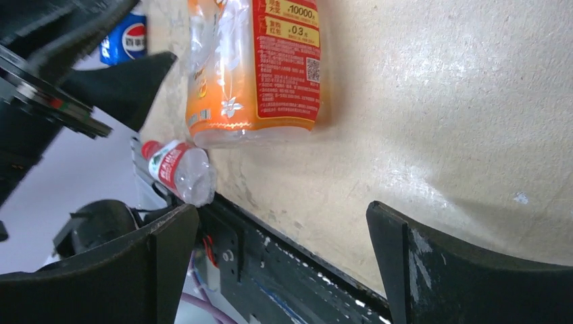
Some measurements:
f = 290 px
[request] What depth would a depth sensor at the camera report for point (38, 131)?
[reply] About 204 millimetres.
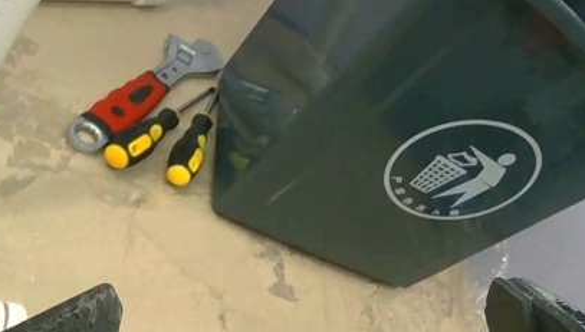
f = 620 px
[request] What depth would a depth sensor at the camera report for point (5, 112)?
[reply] About 500 millimetres.
